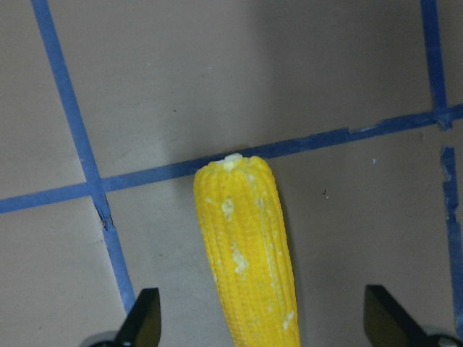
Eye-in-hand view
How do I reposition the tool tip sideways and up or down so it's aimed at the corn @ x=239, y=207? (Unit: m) 0.009 m to the left, 0.037 m up
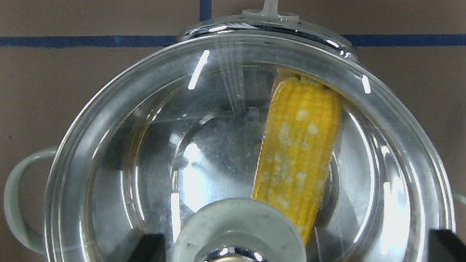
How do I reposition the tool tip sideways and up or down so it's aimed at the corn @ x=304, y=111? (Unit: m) 0.015 m to the right, 0.029 m up
